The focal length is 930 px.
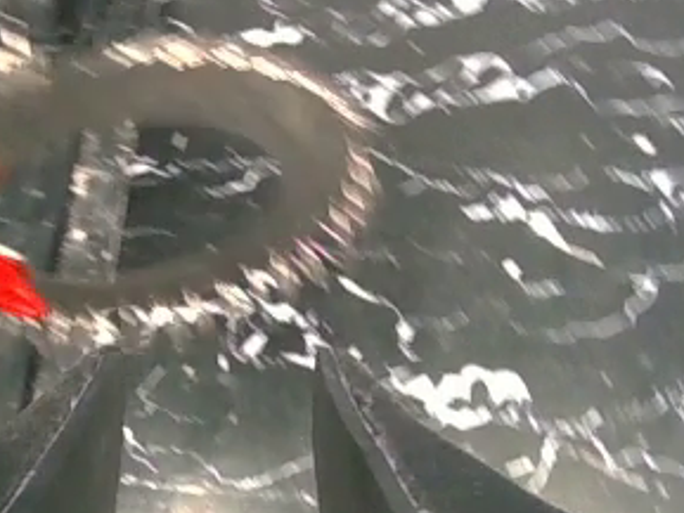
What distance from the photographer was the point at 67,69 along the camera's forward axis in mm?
195

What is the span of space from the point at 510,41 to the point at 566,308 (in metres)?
0.146

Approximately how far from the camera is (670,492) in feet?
1.327

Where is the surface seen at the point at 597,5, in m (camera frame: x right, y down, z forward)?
(0.130, -0.129, 0.494)

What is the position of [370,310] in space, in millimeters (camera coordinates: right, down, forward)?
(12, 26, 443)

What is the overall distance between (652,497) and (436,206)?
0.524 ft

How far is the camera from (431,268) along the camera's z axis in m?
0.448

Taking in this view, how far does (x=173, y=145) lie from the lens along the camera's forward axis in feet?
1.589

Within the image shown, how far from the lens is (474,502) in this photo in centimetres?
8.9

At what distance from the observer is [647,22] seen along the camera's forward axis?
48.9 centimetres

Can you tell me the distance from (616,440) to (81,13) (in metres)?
0.311

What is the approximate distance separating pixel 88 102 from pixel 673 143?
334mm

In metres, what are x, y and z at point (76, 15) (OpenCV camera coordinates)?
(-0.055, -0.050, 0.186)

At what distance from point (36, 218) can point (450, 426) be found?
0.238m

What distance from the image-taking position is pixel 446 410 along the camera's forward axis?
423 mm

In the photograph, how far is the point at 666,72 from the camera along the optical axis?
47.7 centimetres

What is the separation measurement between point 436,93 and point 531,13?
6.7cm

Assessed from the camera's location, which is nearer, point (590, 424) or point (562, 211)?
point (590, 424)

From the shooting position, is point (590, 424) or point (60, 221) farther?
point (60, 221)

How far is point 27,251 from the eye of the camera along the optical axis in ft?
1.552

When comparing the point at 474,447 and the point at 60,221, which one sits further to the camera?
the point at 60,221
